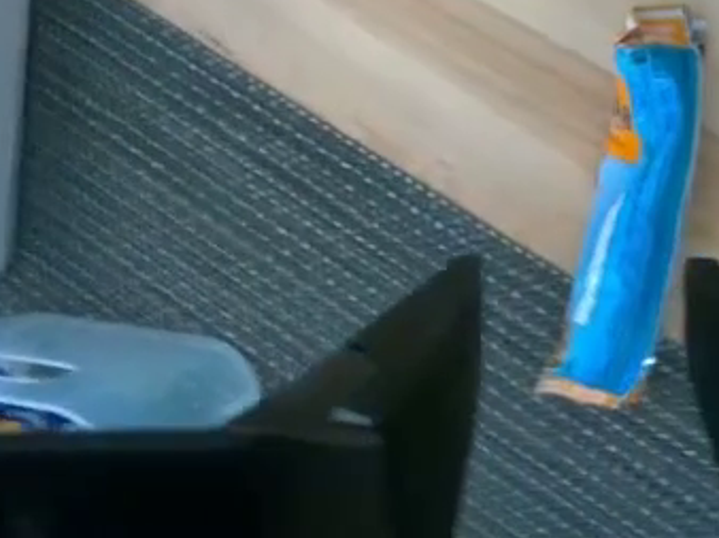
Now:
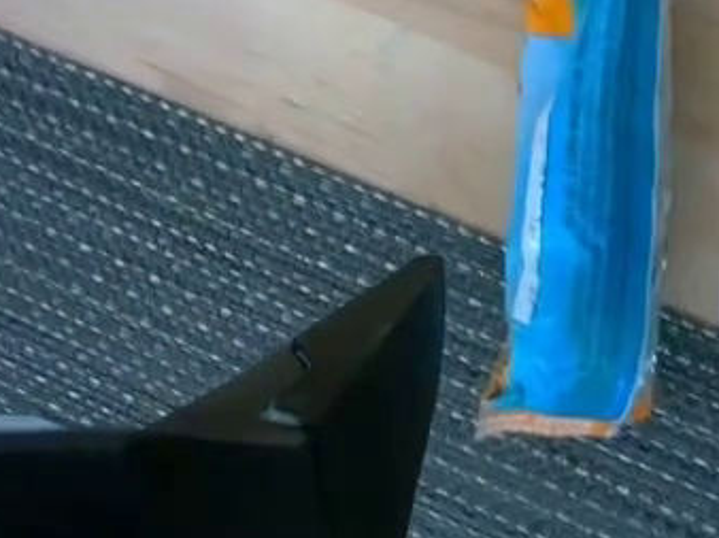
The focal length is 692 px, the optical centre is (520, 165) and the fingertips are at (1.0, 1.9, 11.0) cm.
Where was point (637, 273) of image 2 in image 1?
[653, 308]
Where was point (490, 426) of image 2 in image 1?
[544, 386]
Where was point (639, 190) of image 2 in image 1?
[662, 260]
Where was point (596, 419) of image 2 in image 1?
[610, 393]
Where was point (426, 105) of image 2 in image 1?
[533, 182]
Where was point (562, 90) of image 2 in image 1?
[628, 195]
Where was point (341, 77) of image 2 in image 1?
[479, 153]
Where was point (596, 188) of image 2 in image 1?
[640, 255]
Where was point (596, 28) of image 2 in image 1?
[654, 166]
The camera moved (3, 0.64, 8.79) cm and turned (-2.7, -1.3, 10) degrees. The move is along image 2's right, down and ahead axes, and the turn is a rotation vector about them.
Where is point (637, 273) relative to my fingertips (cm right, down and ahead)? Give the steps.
Match in image 1: (653, 308)
Lens distortion: small
Without the rotation = (653, 308) rotated by (2.7, 1.3, -10) degrees = (688, 249)
Shift in x = 688 - 637 = 51 px
Pixels from centre = 688 - 520 = 168 px
Depth = (focal length × move right - pixels from centre × move ahead) / shift = (692 × 3 - 168 × 8.79) / 51 = (2076 - 1476.72) / 51 = 599.28 / 51 = 11.8 cm
Right of the camera = (x - centre x) × depth / focal length = (637 - 520) × 11.8 / 692 = 2.0 cm
Down from the camera = (y - centre y) × depth / focal length = (273 - 165) × 11.8 / 692 = 1.8 cm
Offset = (right, down, depth) - fingertips = (2.0, 1.8, 11.8) - (1.0, 1.9, 11.0) = (1.0, -0.1, 0.8) cm
Between the fingers? maybe
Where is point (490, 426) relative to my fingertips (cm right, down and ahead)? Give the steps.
Match in image 1: (544, 386)
Lens distortion: small
Without the rotation = (544, 386) rotated by (2.7, 1.3, -10) degrees = (594, 342)
Shift in x = 594 - 490 = 104 px
Pixels from centre = 594 - 520 = 74 px
Depth = (focal length × move right - pixels from centre × move ahead) / shift = (692 × 3 - 74 × 8.79) / 104 = (2076 - 650.46) / 104 = 1425.54 / 104 = 13.7 cm
Right of the camera = (x - centre x) × depth / focal length = (490 - 520) × 13.7 / 692 = -0.6 cm
Down from the camera = (y - centre y) × depth / focal length = (426 - 165) × 13.7 / 692 = 5.2 cm
Offset = (right, down, depth) - fingertips = (-0.6, 5.2, 13.7) - (1.0, 1.9, 11.0) = (-1.6, 3.3, 2.7) cm
Between the fingers? no
